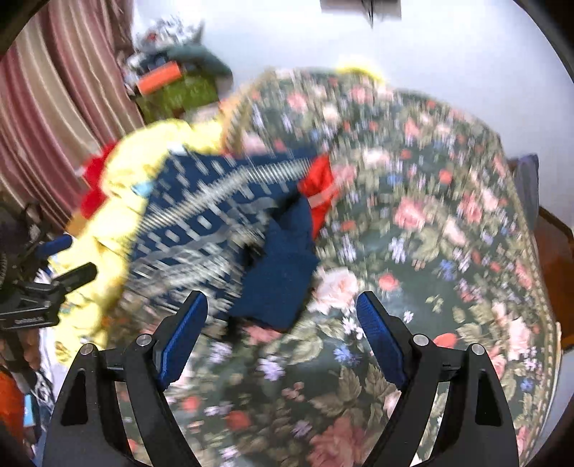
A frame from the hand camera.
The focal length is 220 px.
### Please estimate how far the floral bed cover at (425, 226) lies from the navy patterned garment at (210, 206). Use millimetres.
244 millimetres or so.

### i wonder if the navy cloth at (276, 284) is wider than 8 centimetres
No

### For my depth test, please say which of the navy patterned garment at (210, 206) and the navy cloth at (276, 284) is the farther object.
That would be the navy patterned garment.

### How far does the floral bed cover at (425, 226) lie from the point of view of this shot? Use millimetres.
Roughly 219 millimetres.

